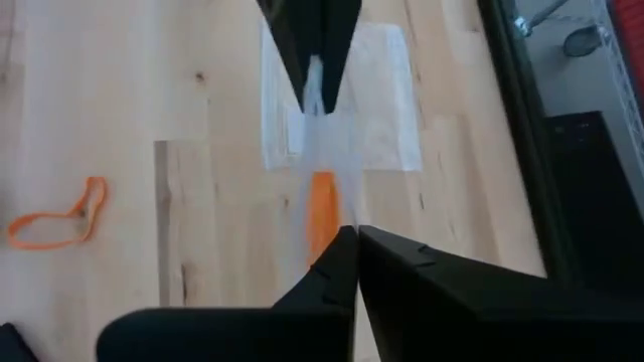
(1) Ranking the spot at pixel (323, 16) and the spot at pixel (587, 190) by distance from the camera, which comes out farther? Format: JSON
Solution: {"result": "spot at pixel (587, 190)"}
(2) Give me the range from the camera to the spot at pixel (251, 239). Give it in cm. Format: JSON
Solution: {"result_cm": 26}
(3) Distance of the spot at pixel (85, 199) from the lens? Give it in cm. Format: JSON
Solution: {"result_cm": 24}
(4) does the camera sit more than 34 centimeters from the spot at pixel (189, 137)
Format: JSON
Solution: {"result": false}
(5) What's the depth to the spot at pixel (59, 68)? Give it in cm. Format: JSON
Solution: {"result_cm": 25}
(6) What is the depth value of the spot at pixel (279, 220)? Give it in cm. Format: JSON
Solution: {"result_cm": 27}
